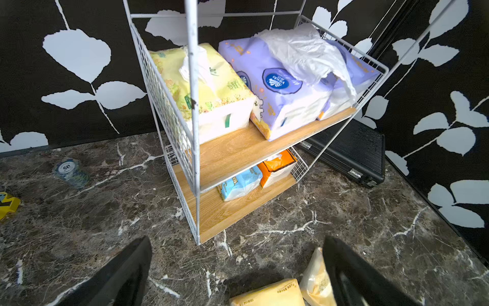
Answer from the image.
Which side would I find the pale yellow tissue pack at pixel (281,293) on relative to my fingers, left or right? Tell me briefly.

The answer is right.

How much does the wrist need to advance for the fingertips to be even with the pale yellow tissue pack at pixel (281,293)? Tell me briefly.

9.6 centimetres along the approach axis.

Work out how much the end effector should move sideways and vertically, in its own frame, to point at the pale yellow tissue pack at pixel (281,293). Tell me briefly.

Move 7.1 centimetres to the right and 25.5 centimetres down.

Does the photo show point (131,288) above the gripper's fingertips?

No.

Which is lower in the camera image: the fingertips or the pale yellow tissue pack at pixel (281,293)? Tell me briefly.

In the camera image, the pale yellow tissue pack at pixel (281,293) appears lower than the fingertips.

